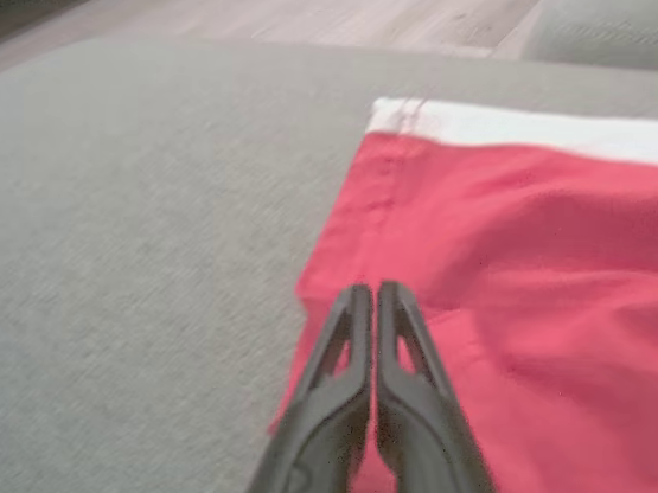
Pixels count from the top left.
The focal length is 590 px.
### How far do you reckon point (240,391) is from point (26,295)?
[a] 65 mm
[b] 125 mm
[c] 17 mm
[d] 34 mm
b

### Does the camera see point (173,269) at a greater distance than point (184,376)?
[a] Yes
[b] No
a

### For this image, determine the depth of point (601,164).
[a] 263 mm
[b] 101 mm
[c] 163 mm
c

